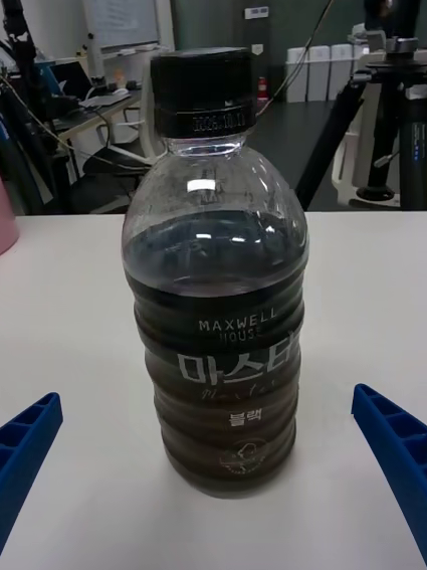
Seen from the camera, pixel [138, 11] lies at a depth of 147.9 inches.
Comparing pixel [343, 350] and the PET bottle at [215, 296], the more distant object is pixel [343, 350].
As the crow flies, the PET bottle at [215, 296] to pixel [303, 204] is 27.3 inches.
The depth at pixel [147, 128] is 86.3 inches.
Between pixel [303, 204] and pixel [141, 558], the object deeper in the scene is pixel [303, 204].
Looking at pixel [189, 121] and pixel [367, 482], what sits nearer the lens is pixel [189, 121].
Going straight from pixel [343, 350] to pixel [189, 121] covers 8.0 inches.
